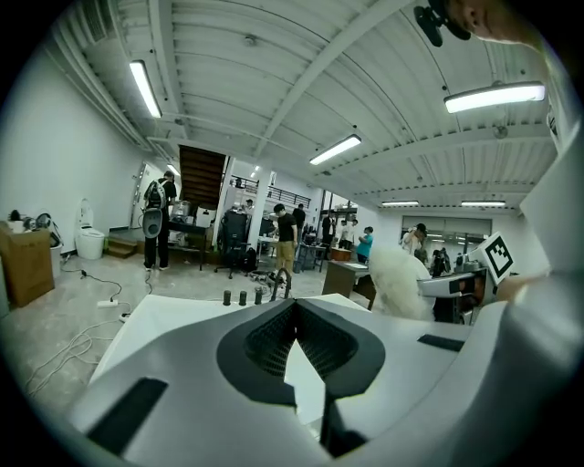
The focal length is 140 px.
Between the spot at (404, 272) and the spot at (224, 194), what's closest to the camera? The spot at (404, 272)
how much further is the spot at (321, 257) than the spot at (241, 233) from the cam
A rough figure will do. 0.6 m
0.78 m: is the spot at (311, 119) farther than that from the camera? Yes
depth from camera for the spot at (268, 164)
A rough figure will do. 3.2 m
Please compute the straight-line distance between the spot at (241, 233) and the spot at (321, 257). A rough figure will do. 2.3 m
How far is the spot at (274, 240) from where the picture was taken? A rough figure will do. 3.2 m
